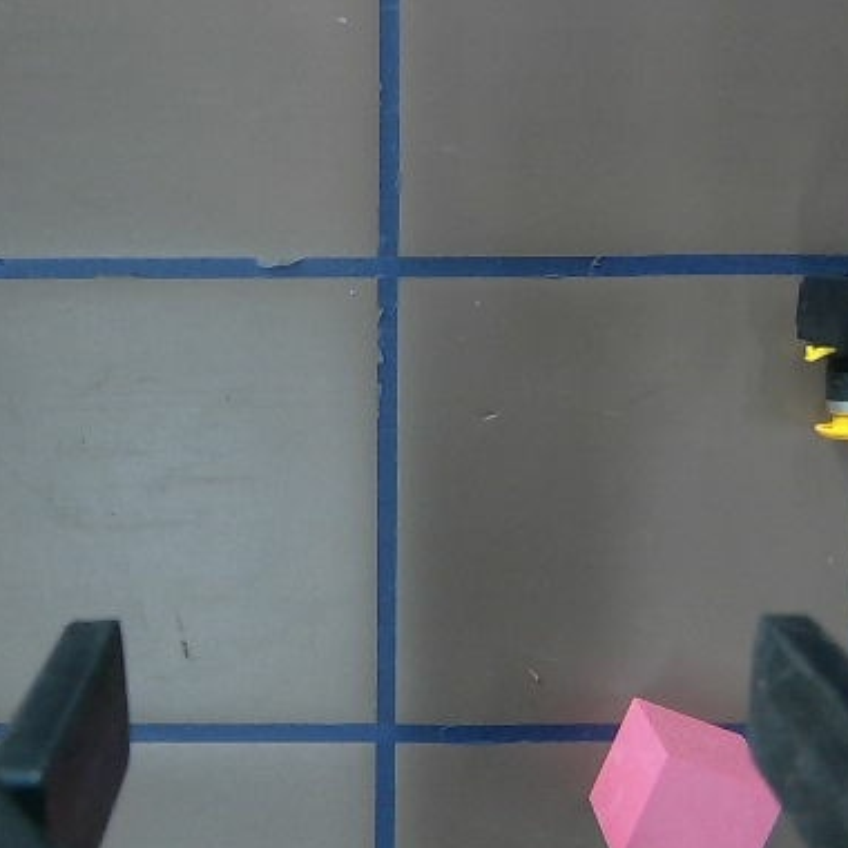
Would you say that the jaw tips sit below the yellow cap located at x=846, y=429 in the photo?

yep

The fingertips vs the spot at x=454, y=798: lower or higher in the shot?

higher

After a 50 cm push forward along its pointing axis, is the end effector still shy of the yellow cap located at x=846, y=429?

nope

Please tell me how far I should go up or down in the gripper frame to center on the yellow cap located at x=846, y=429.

down by 4.7 cm

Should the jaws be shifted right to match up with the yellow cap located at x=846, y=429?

yep

